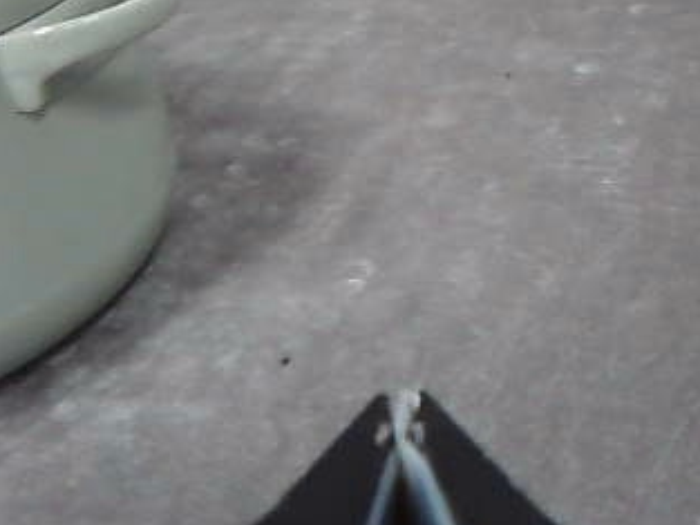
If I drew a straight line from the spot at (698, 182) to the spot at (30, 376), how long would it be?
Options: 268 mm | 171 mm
268 mm
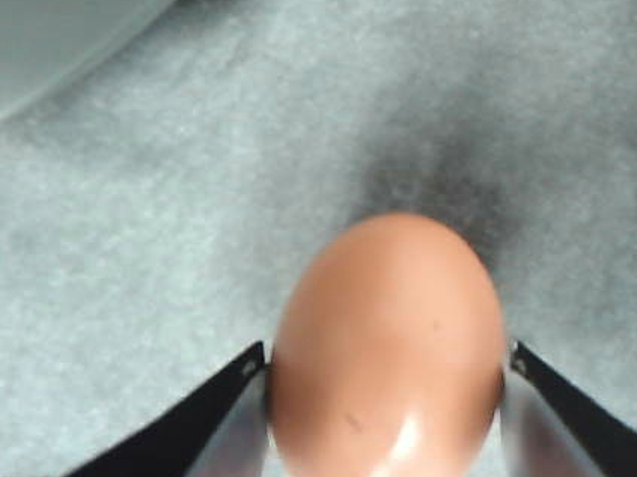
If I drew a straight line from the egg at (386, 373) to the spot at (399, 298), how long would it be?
12 mm
